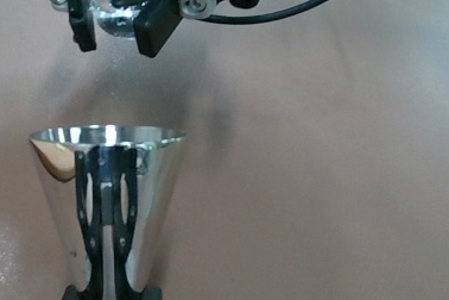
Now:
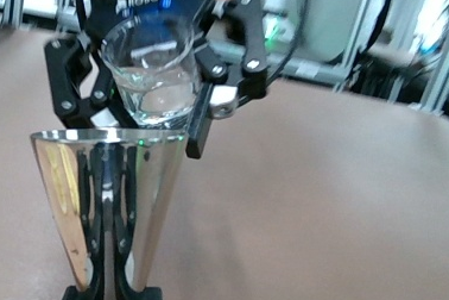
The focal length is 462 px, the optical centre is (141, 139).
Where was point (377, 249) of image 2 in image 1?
[436, 181]
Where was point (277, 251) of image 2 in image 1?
[312, 165]
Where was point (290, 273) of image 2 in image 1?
[320, 195]
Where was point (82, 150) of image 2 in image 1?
moved
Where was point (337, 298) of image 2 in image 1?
[370, 237]
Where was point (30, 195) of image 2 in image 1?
[29, 47]
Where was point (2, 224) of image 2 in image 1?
out of view
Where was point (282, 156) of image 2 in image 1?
[352, 43]
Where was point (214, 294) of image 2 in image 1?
[218, 208]
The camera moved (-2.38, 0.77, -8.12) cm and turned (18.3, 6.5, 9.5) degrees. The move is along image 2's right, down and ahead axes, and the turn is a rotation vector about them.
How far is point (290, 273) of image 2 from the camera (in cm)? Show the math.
Match in image 1: (320, 195)
Lens distortion: small
With the camera's turn undone = (320, 195) rotated by (-18.3, -6.5, -9.5) degrees = (294, 321)
Parallax in y = 321 − 273 = 48 px
Pixels from centre = 321 − 139 = 182 px
Depth = (focal length × move down − pixels from centre × move ahead) ÷ parallax = (462 × 0.77 − 182 × (-8.12)) ÷ 48 = (355.74 − (-1477.84)) ÷ 48 = 1833.58 ÷ 48 = 38.2 cm
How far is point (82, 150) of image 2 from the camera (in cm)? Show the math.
Match in image 1: it moved, so can't triangulate
Estimated depth ≈ 11.6 cm
